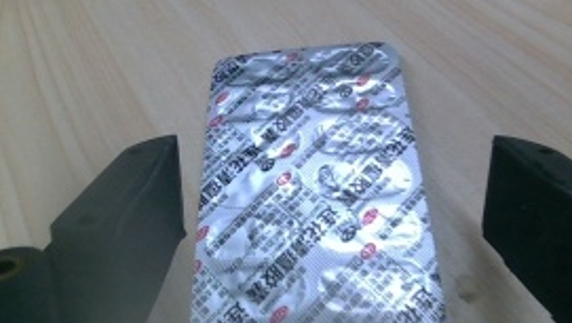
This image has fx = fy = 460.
Question: If I drew a straight line from the spot at pixel (81, 273) to the pill sheet at pixel (311, 197), how long would it be in mm? Tell me briefly. If it isn't there, say 'missing'.
Answer: Around 61mm, point to point.

